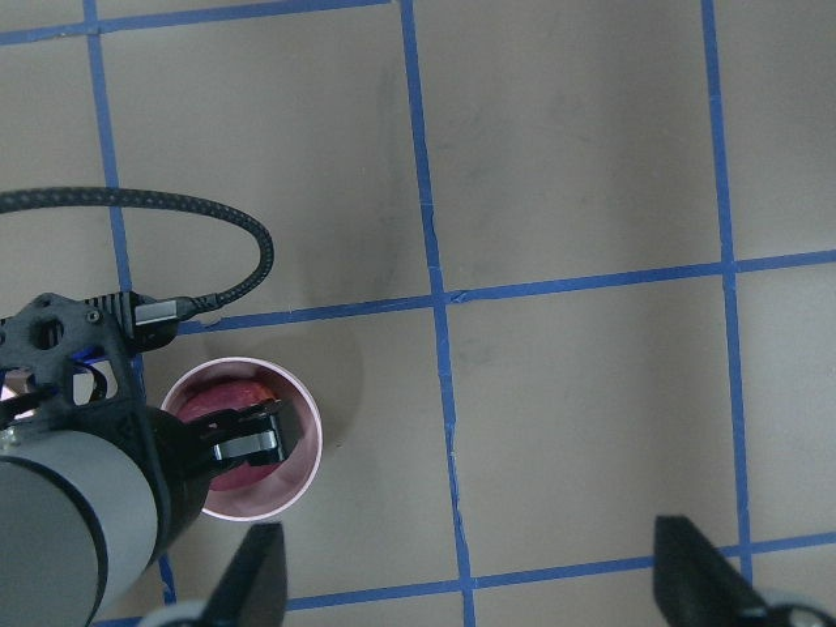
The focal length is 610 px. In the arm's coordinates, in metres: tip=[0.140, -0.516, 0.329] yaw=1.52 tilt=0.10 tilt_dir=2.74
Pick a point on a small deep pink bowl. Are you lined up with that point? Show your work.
Small deep pink bowl: at (259, 502)
Spot straight below the gripper: (426, 384)
Gap right in the picture ≈ -0.126 m
Gap up in the picture ≈ -0.081 m
Picture right, in the arm's axes = (cos(yaw), sin(yaw)) = (cos(1.52), sin(1.52)) = (0.051, 0.999)
Picture up, in the arm's axes = (-sin(yaw), cos(yaw)) = (-0.999, 0.051)
Move = gap right × picture right + gap up × picture up = -0.126 × (0.051, 0.999) + (-0.081) × (-0.999, 0.051) = (0.074, -0.130) m
New position = tip + move = (0.140, -0.516) + (0.074, -0.130) = (0.214, -0.646) m
Length of the move = √(0.074² + (-0.130)²) = 0.150 m
Lined up (within 0.02 m)? 0.150 ≥ 0.02, so no
